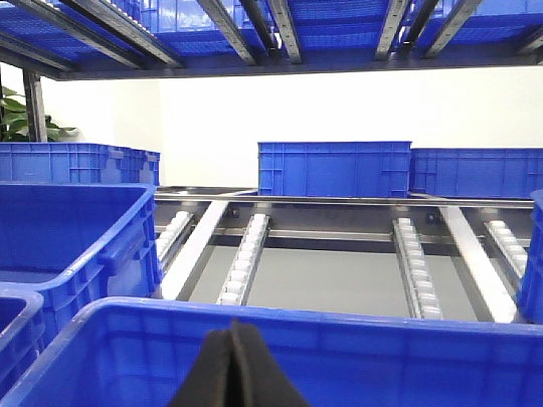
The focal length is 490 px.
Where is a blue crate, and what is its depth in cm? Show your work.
Position in the image: (351, 170)
Endpoints: (259, 169), (408, 169)
Size in the image = 408 - 259 = 149 px
Physical size ≈ 42.3 cm
Distance = focal length × physical size / size in the image = 490 × 42.3 / 149 = 139.1 cm
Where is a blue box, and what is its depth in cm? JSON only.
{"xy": [461, 386], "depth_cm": 41.9}
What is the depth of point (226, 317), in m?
0.44
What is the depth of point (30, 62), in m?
1.96
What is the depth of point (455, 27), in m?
1.53
